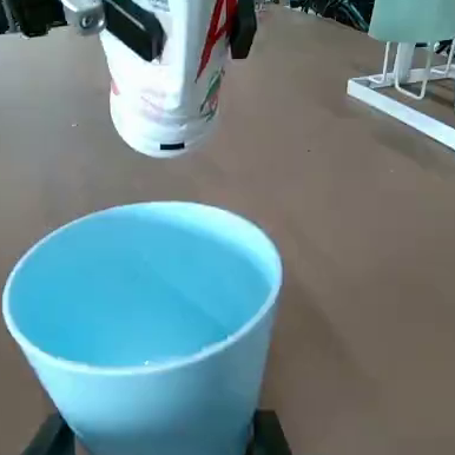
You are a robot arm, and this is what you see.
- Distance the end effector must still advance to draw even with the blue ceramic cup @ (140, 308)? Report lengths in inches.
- Something like 0.8in.
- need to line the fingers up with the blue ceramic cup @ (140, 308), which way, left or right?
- It's left for the blue ceramic cup @ (140, 308).
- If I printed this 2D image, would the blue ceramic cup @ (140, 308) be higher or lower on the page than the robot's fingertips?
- The blue ceramic cup @ (140, 308) is higher in the 2D image.
